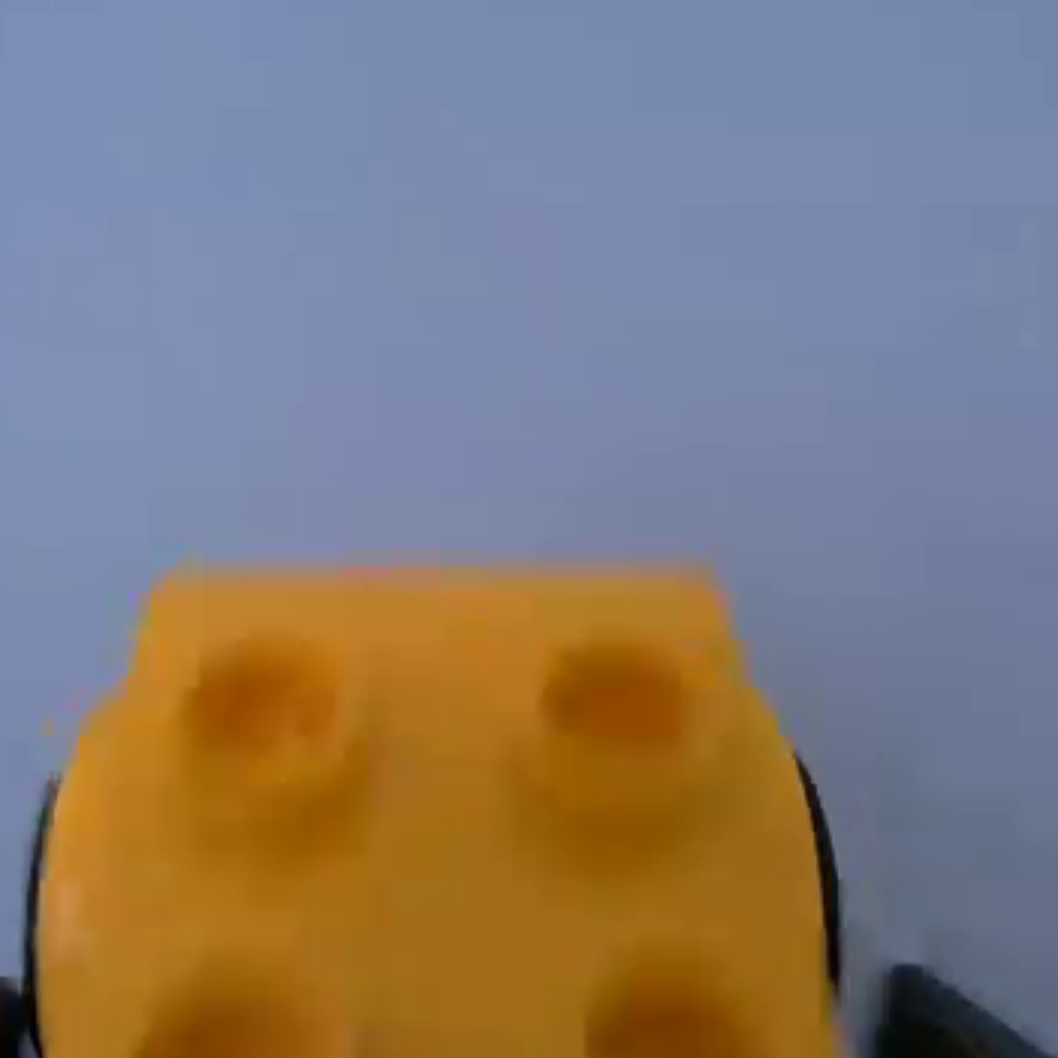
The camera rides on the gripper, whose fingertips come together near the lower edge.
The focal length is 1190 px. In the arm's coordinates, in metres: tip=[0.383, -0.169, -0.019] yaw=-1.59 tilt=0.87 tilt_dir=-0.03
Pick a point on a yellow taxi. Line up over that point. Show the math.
Yellow taxi: at (435, 878)
Where the gripper would land: (452, 1038)
Error right in the image: about -0.001 m
Error up in the image: about 0.008 m
Image right, in the arm's axes = (cos(yaw), sin(yaw)) = (cos(-1.59), sin(-1.59)) = (-0.019, -1.000)
Image up, in the arm's axes = (-sin(yaw), cos(yaw)) = (1.000, -0.019)
Move = error right * image right + error up * image up = -0.001 * (-0.019, -1.000) + 0.008 * (1.000, -0.019) = (0.008, 0.001) m
Target = tip + move = (0.383, -0.169) + (0.008, 0.001) = (0.391, -0.168) m
Length of the move = sqrt(0.008^2 + 0.001^2) = 0.008 m
Lined up to begin with (within 0.02 m)? 0.008 < 0.02, so yes
